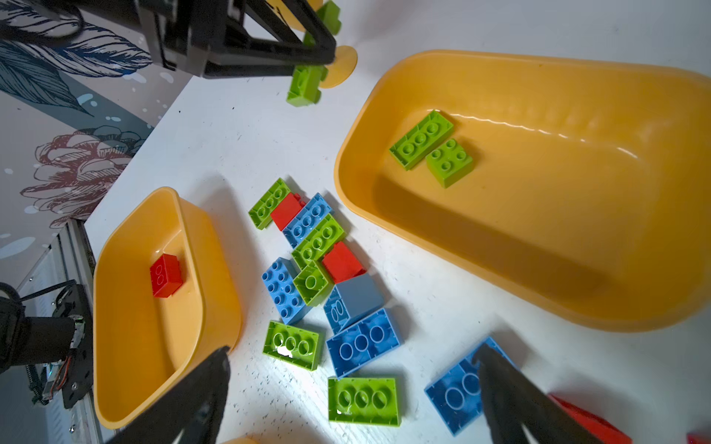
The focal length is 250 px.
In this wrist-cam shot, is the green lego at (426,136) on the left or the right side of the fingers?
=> right
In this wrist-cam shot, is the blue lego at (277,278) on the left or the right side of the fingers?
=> left
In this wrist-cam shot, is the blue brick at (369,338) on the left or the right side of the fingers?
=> right
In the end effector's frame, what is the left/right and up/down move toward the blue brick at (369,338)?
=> right 1.5 centimetres; down 10.0 centimetres
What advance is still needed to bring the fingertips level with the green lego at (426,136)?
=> 21.3 centimetres
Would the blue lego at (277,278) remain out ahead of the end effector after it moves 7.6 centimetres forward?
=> yes
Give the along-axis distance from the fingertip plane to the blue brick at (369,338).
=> 9.0 centimetres
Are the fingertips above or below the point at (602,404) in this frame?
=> above
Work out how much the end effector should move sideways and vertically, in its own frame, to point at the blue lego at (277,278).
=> left 8.1 centimetres; down 9.0 centimetres
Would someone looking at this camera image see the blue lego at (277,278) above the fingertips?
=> yes
